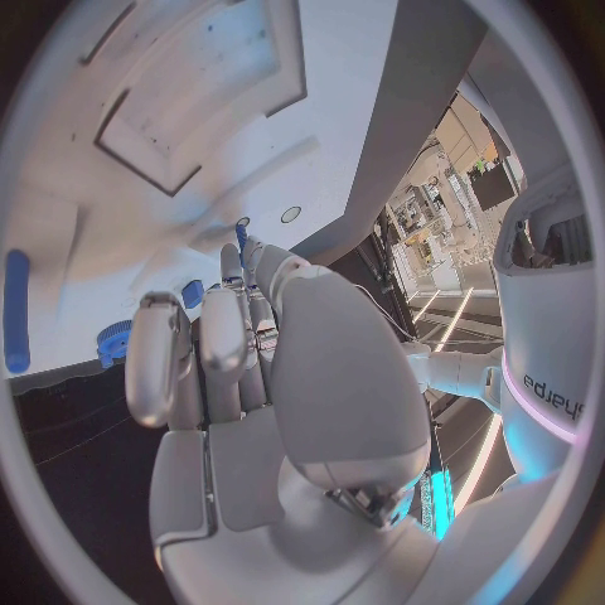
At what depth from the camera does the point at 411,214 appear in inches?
103.76

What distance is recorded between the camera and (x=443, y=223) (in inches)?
89.38

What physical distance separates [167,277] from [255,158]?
11.3 centimetres

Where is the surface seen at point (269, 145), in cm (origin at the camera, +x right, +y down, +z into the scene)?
(-1.5, -7.2, 8.1)

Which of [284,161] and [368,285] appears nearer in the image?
[284,161]

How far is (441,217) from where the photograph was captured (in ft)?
7.38

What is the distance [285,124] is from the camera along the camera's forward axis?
7.4 centimetres

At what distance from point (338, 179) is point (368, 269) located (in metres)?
0.58

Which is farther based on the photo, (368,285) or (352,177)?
(368,285)

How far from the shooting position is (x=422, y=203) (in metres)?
2.48

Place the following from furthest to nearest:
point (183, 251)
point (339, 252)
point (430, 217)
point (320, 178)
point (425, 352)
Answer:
1. point (430, 217)
2. point (339, 252)
3. point (425, 352)
4. point (320, 178)
5. point (183, 251)

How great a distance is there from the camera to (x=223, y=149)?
68 millimetres

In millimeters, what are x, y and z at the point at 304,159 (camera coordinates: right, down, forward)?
(6, -84, 108)

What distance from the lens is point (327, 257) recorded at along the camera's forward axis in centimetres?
50.5

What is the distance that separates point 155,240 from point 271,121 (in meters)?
0.09

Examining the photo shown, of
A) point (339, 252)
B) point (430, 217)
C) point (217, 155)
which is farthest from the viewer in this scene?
point (430, 217)

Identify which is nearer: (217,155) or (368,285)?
(217,155)

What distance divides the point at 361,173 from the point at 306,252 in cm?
17.8

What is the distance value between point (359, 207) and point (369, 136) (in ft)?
0.53

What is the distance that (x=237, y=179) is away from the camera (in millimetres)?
91

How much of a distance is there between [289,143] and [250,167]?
27 mm

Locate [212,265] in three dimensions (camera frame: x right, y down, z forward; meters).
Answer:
(-0.084, -0.029, 0.158)

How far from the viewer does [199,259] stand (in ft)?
0.45
